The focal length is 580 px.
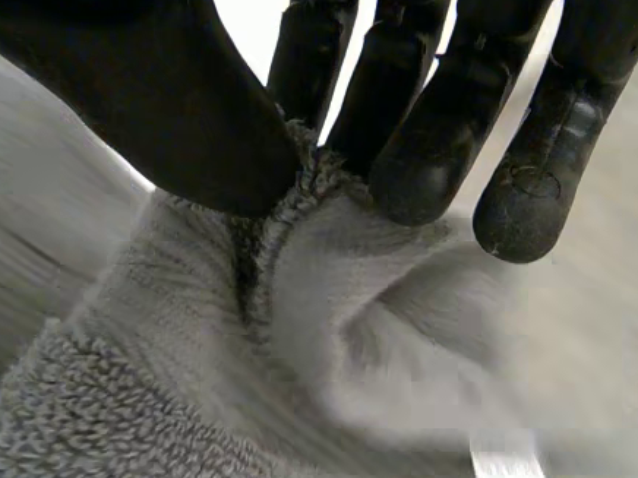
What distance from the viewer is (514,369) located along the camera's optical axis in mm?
631

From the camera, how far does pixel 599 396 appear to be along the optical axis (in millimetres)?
567

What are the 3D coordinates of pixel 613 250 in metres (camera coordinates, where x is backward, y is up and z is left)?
(-0.631, -0.013, -0.329)

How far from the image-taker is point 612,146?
0.695 m

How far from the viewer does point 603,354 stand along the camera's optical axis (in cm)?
58.5

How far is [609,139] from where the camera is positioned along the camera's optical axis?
2.299ft

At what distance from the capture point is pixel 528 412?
0.599 metres

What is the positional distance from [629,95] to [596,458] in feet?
1.466

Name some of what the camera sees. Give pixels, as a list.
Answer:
- towel [313,294]

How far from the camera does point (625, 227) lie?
63.6 cm

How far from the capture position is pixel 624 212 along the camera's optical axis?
645 mm

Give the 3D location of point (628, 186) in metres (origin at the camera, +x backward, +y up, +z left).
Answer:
(-0.658, 0.061, -0.359)
